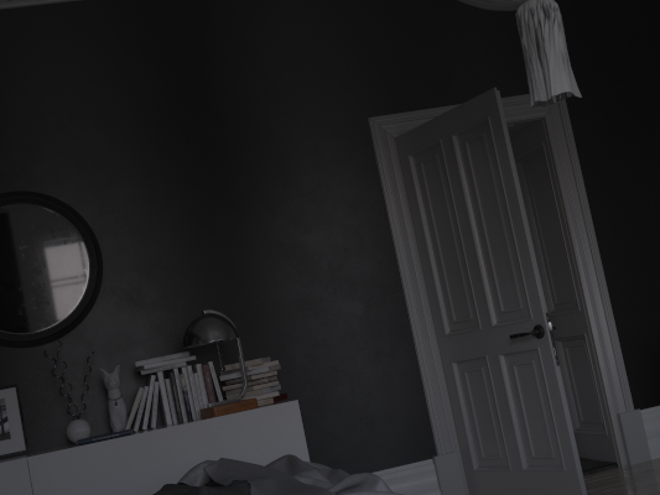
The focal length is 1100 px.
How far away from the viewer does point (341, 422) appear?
267 inches

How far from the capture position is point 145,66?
6.80 metres

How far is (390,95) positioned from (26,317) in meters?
2.68

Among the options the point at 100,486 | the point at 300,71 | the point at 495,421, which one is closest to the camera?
the point at 100,486

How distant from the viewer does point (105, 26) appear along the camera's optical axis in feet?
22.2

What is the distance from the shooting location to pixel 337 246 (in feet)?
22.7

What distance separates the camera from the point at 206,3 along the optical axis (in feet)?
22.8

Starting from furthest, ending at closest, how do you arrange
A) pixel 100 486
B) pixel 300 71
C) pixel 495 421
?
pixel 300 71
pixel 495 421
pixel 100 486

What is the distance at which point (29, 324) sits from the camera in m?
6.40

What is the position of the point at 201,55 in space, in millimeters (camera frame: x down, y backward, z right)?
(-1205, -6892, -806)

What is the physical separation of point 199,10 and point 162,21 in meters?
0.25

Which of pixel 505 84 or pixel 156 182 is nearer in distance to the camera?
pixel 156 182

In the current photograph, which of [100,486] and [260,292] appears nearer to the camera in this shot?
[100,486]

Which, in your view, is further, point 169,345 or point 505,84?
point 505,84

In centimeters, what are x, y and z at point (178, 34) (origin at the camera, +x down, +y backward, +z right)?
(-133, -688, -94)

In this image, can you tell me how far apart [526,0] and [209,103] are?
3.14 meters

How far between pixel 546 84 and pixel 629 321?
3.66 meters

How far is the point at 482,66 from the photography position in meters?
7.32

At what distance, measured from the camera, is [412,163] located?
6.99 m

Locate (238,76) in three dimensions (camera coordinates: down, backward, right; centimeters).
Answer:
(-108, -693, -58)

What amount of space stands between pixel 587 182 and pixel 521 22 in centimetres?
347

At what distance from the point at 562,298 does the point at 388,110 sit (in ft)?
6.06

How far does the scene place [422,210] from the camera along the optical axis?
6.96 meters
